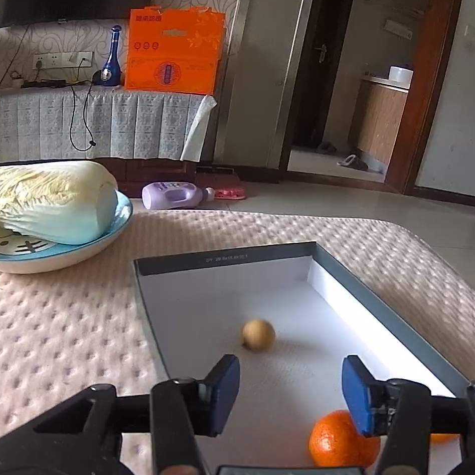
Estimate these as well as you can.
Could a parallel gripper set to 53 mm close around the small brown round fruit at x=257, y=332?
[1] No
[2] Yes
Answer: [2]
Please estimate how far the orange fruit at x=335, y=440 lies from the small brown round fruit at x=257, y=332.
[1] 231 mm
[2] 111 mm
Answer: [2]
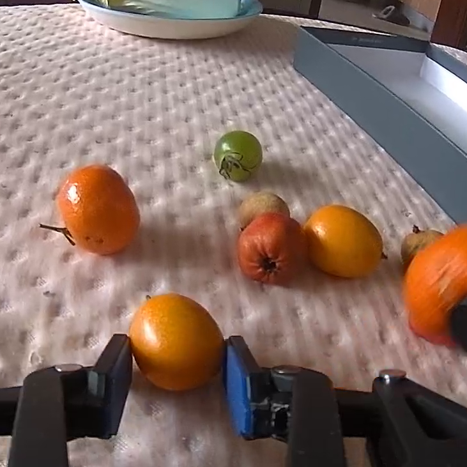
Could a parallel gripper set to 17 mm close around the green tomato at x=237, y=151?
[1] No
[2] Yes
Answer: [1]
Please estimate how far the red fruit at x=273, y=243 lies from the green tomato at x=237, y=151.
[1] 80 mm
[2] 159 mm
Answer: [1]
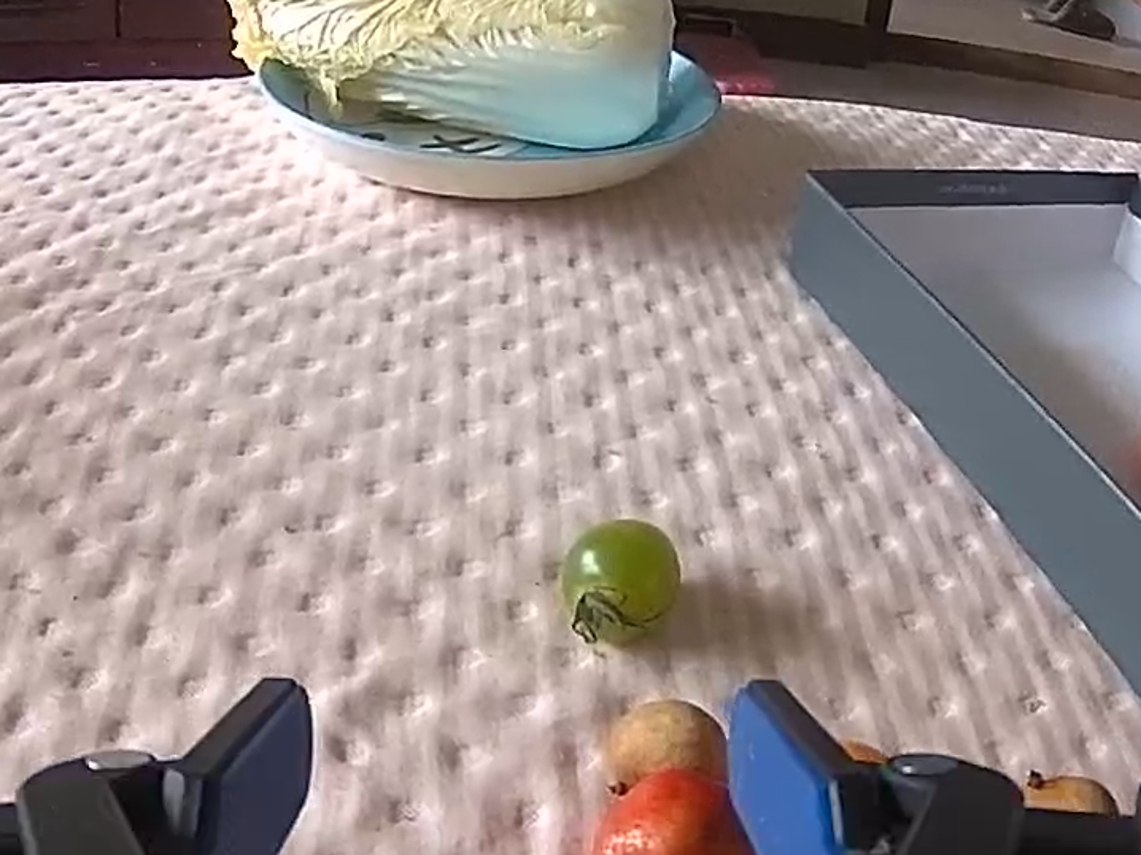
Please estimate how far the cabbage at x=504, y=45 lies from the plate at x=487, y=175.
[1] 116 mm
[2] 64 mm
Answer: [2]
